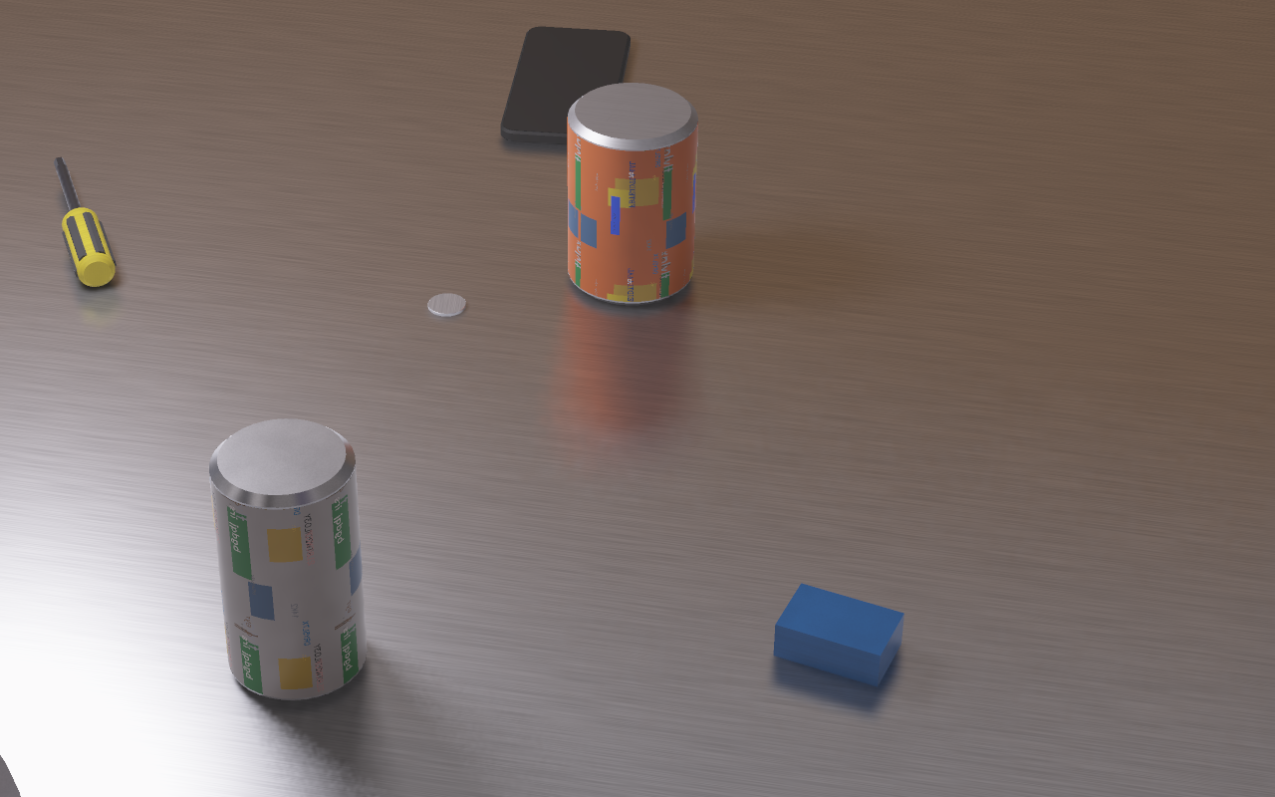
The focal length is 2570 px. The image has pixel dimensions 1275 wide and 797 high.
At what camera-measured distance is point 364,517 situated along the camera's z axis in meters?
1.325

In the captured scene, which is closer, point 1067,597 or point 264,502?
point 264,502

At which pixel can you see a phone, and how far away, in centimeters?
(559, 79), 169.5 centimeters

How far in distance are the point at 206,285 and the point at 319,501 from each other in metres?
0.389

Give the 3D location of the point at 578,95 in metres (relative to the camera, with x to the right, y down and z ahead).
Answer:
(-0.039, -0.198, 1.678)

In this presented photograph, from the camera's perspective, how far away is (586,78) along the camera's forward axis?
1.697 meters

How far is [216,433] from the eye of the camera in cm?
138.3

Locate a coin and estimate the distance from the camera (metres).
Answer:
[446, 305], 1.484 metres

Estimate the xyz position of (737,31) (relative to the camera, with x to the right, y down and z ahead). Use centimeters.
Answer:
(6.9, -25.3, 177.3)

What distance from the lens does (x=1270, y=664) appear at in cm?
124.3

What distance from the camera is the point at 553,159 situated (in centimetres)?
162.6

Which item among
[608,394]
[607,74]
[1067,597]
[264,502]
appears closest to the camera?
[264,502]

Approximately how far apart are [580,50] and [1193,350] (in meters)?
0.490

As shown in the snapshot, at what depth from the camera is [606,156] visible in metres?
1.432

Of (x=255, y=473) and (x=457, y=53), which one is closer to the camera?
(x=255, y=473)

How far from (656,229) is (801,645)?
32.0 centimetres

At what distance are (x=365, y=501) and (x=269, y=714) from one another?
0.545 feet

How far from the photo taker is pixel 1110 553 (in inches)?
51.59

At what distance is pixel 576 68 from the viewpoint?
67.25 inches
